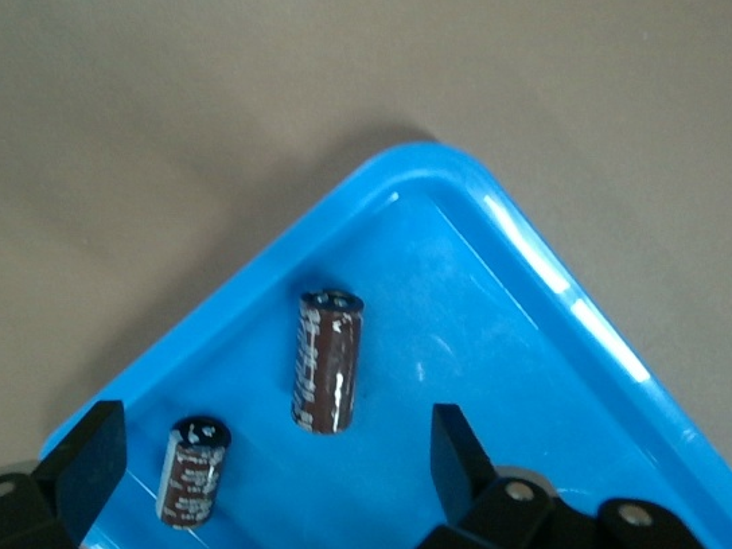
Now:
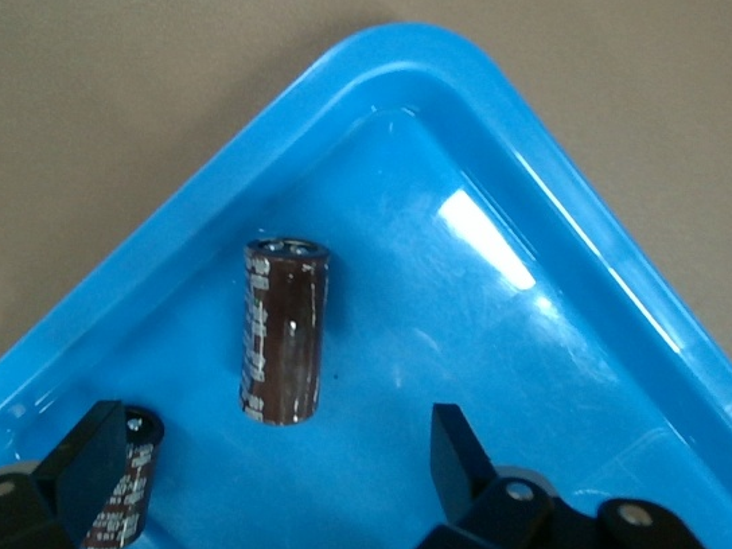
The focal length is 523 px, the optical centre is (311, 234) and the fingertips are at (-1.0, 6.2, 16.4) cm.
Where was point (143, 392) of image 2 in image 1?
[213, 406]
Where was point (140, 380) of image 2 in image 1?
[213, 397]
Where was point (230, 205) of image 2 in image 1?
[291, 271]
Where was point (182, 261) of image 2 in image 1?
[252, 311]
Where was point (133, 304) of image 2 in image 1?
[214, 341]
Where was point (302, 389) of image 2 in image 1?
[341, 407]
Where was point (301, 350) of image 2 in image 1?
[341, 378]
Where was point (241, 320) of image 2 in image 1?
[294, 353]
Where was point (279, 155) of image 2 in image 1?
[328, 236]
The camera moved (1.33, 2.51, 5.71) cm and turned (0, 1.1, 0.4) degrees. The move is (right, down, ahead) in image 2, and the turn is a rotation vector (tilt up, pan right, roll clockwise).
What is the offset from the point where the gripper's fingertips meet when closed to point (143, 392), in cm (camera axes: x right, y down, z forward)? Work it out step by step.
In image 1: (213, 406)
Lens distortion: small
With the camera's turn undone = (213, 406) rotated by (0, -1.1, -0.4) degrees = (204, 407)
Shift in x = 204 − 143 = 61 px
Pixels from centre = 204 − 311 = -107 px
Depth = (focal length × move right − pixels from centre × move ahead) ÷ shift = (523 × 1.33 − (-107) × 5.71) ÷ 61 = (695.59 − (-610.97)) ÷ 61 = 1306.56 ÷ 61 = 21.4 cm
Right of the camera = (x − centre x) × depth ÷ focal length = (143 − 311) × 21.4 ÷ 523 = -6.9 cm
Down from the camera = (y − centre y) × depth ÷ focal length = (392 − 234) × 21.4 ÷ 523 = 6.5 cm
From the fingertips = (right, down, depth) − fingertips = (-6.9, 6.5, 21.4) − (-1.0, 6.2, 16.4) = (-5.9, 0.3, 5.0) cm
Is that point where the fingertips would close? no
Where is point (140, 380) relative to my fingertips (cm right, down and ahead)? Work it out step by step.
In image 1: (213, 397)
Lens distortion: small
With the camera's turn undone = (213, 397) rotated by (0, -1.1, -0.4) degrees = (204, 398)
Shift in x = 204 − 140 = 64 px
Pixels from centre = 204 − 311 = -107 px
Depth = (focal length × move right − pixels from centre × move ahead) ÷ shift = (523 × 1.33 − (-107) × 5.71) ÷ 64 = (695.59 − (-610.97)) ÷ 64 = 1306.56 ÷ 64 = 20.4 cm
Right of the camera = (x − centre x) × depth ÷ focal length = (140 − 311) × 20.4 ÷ 523 = -6.7 cm
Down from the camera = (y − centre y) × depth ÷ focal length = (380 − 234) × 20.4 ÷ 523 = 5.7 cm
From the fingertips = (right, down, depth) − fingertips = (-6.7, 5.7, 20.4) − (-1.0, 6.2, 16.4) = (-5.7, -0.5, 4.0) cm
Is that point where the fingertips would close? no
